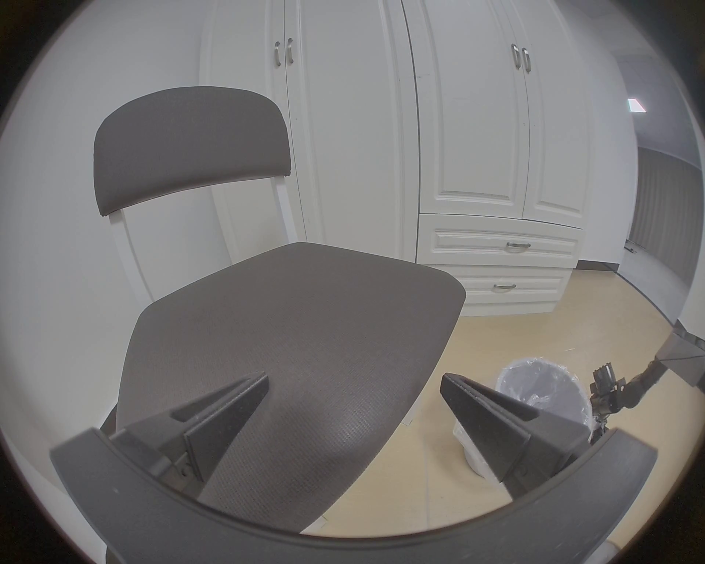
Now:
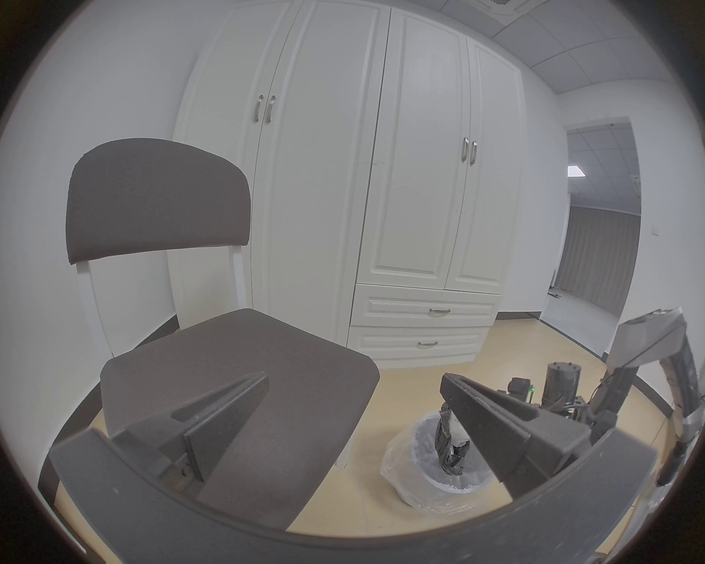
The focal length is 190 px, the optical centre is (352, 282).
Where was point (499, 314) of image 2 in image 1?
[579, 262]
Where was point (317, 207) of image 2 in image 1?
[363, 133]
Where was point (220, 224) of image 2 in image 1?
[256, 153]
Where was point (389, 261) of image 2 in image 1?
[455, 185]
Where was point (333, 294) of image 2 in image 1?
[394, 229]
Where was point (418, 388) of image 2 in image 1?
[493, 338]
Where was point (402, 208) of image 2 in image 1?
[461, 121]
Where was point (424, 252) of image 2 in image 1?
[495, 172]
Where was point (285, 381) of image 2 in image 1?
[337, 299]
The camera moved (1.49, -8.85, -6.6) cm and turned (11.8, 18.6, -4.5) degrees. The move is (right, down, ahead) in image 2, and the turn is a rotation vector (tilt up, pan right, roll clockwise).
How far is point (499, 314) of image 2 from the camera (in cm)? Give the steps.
In image 1: (579, 262)
Lens distortion: too large to triangulate
Depth ≈ 160.7 cm
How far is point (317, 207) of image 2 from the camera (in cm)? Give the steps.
In image 1: (363, 133)
Lens distortion: too large to triangulate
Depth ≈ 62.4 cm
